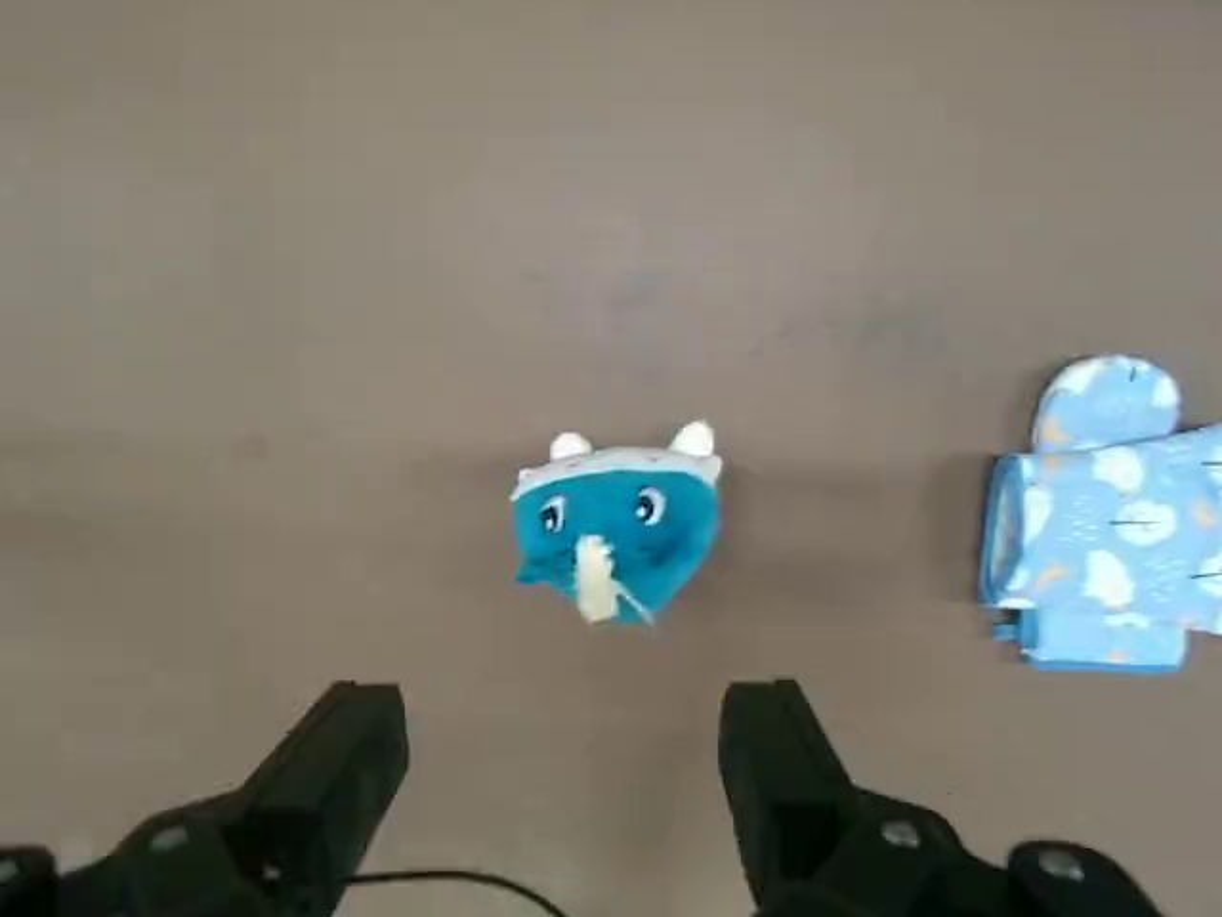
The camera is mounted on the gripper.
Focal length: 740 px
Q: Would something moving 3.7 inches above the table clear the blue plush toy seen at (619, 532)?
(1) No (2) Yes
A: (1)
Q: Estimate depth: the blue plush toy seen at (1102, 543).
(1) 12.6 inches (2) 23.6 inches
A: (2)
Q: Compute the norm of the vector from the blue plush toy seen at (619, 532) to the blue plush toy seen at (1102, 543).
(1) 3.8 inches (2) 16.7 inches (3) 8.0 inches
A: (2)
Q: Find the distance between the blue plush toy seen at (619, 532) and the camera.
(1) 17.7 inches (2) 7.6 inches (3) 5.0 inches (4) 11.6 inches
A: (1)
